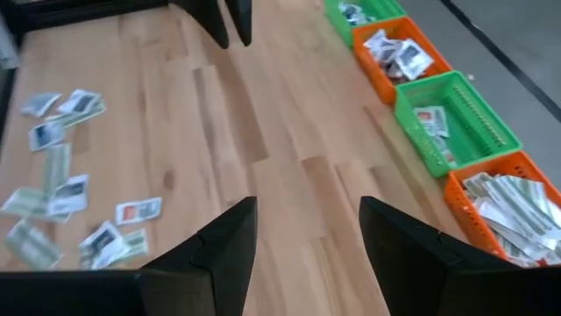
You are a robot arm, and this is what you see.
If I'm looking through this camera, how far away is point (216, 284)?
about 2.4 inches
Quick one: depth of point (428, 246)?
about 2.6 inches
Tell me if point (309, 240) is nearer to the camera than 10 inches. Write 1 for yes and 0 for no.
0
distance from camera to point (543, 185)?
about 13.7 inches
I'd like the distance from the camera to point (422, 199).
about 15.7 inches
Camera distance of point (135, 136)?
about 18.0 inches
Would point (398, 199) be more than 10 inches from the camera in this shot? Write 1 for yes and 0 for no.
1
